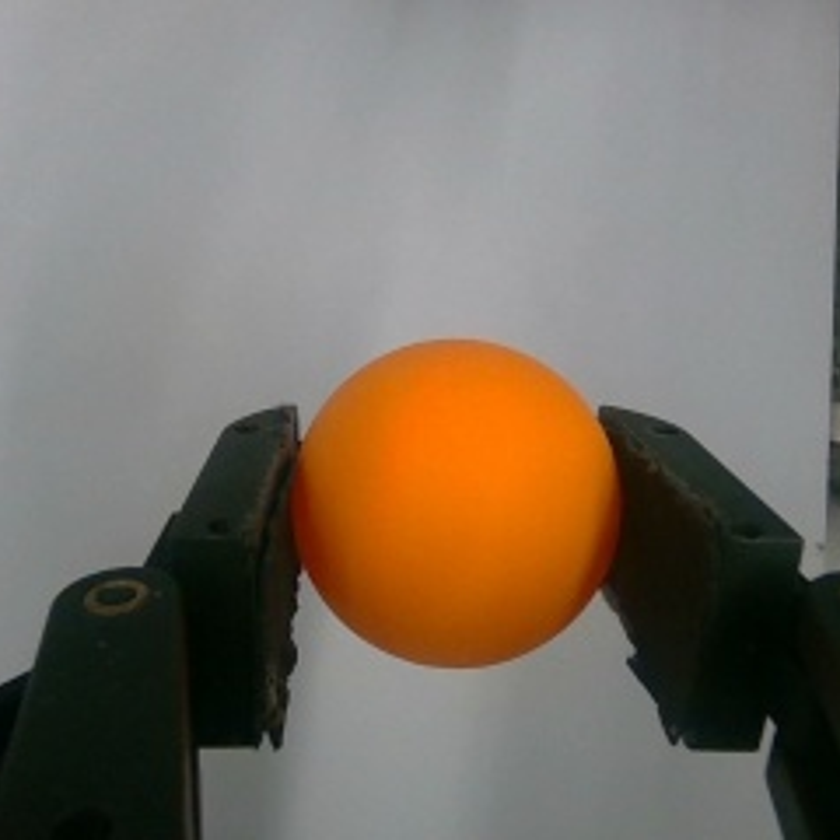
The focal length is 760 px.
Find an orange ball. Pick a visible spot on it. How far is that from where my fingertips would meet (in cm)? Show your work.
Where the fingertips would meet: at (446, 471), depth ≈ 11.4 cm
Orange ball: at (456, 477), depth ≈ 7.4 cm
Ahead = object depth − fingertip depth = 7.4 − 11.4 = -4.0 cm
Right of the fingertips ≈ -0.2 cm
Down from the fingertips ≈ -0.2 cm
Distance = √(ahead² + right² + down²) = √((-4.0)² + (-0.2)² + (-0.2)²) = 4.0 cm
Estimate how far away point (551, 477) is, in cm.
7.6
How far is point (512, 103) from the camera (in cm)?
24.6
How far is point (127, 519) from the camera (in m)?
0.22
